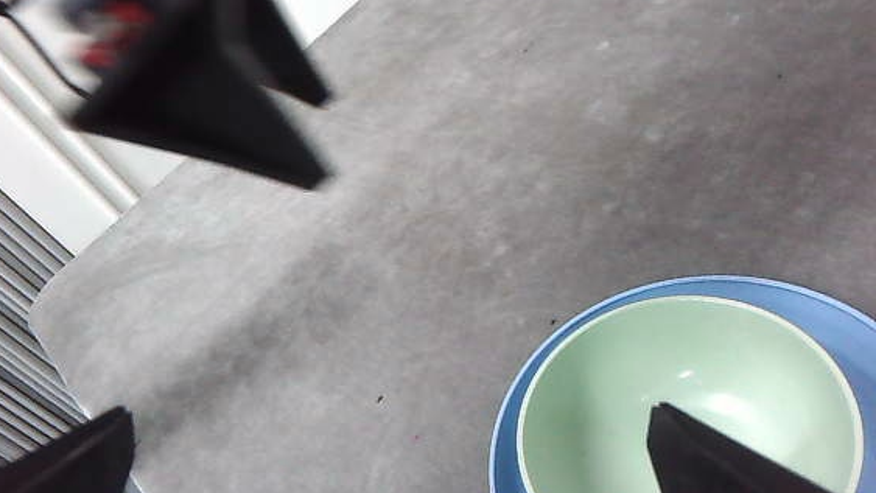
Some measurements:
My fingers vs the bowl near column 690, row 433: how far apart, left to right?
4.5 cm to the right
